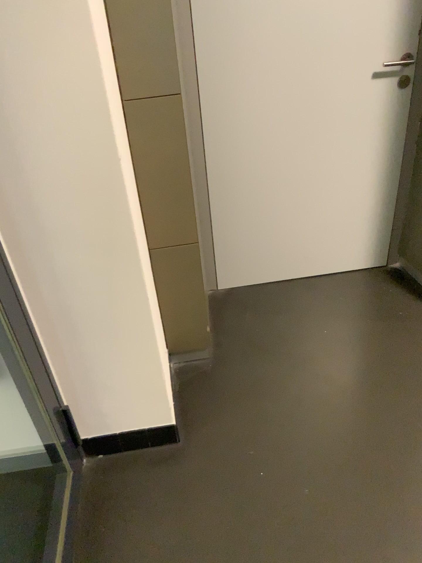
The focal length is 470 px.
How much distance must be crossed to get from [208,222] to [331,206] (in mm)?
592

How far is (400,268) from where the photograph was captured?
2.30 m

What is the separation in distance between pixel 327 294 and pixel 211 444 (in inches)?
39.8

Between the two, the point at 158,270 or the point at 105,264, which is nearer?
the point at 105,264

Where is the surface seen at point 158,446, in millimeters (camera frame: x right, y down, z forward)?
(-182, 601, 1651)

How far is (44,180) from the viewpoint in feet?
3.64

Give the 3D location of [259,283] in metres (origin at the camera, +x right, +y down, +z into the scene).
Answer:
(0.25, 0.04, 2.42)

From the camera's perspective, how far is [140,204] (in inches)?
62.0

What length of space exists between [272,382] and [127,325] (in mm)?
748

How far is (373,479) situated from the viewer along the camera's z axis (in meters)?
1.49

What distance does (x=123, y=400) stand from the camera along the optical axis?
1.54m

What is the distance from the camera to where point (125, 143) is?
46.4 inches

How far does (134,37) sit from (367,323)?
1.50 meters

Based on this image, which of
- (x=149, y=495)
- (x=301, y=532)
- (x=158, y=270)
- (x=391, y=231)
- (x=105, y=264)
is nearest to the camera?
(x=105, y=264)

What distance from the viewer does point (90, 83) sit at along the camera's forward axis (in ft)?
3.30

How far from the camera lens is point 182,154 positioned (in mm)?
1508

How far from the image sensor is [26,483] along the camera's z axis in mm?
1630

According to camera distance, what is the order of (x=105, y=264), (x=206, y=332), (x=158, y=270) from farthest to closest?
(x=206, y=332) → (x=158, y=270) → (x=105, y=264)

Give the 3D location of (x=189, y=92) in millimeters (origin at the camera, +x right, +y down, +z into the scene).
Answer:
(-84, -728, 1869)

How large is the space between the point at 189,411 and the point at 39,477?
57 centimetres

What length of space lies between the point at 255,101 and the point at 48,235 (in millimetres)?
1116

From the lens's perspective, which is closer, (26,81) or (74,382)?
(26,81)

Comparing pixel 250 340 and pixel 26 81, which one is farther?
pixel 250 340
